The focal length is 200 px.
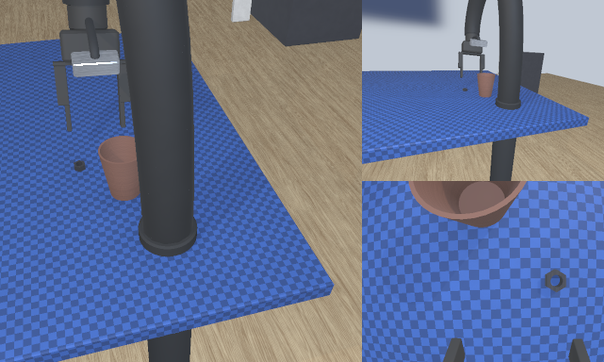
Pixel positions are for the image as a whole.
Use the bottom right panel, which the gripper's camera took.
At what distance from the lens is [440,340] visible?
20.4 centimetres

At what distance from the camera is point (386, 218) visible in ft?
0.671

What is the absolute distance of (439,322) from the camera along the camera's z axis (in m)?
0.203

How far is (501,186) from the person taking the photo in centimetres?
18.0

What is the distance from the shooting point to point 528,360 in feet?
0.642

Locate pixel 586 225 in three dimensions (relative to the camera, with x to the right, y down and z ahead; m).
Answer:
(0.105, -0.051, 0.183)

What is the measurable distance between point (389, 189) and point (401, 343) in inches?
7.03

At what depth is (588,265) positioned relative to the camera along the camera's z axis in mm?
185

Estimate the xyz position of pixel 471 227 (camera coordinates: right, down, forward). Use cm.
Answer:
(-1.1, -4.4, 19.5)

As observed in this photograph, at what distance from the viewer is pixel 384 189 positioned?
0.668 feet

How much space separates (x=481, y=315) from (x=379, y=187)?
0.634ft

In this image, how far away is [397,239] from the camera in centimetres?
20.4

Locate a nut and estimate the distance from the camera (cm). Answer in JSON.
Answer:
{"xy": [560, 282], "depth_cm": 18.3}
